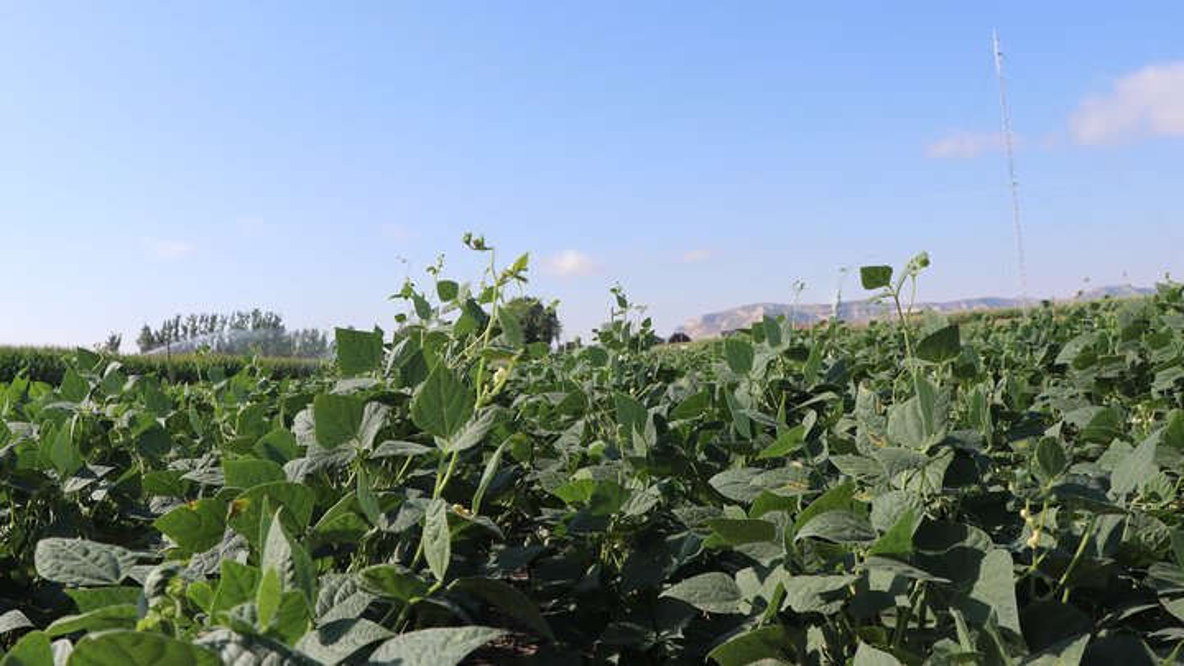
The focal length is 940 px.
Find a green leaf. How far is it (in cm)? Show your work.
Position in the image: (81, 561)
Endpoints: (33, 558), (134, 564)
Size in the image = √((134 - 33)² + (564 - 558)²) = 101 px
Physical size ≈ 9.0 cm
Distance = focal length · physical size / size in the image = 940 · 9.0 / 101 = 83.8 cm
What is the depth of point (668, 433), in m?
0.893
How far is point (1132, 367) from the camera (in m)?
0.965
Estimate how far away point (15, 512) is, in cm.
89.5
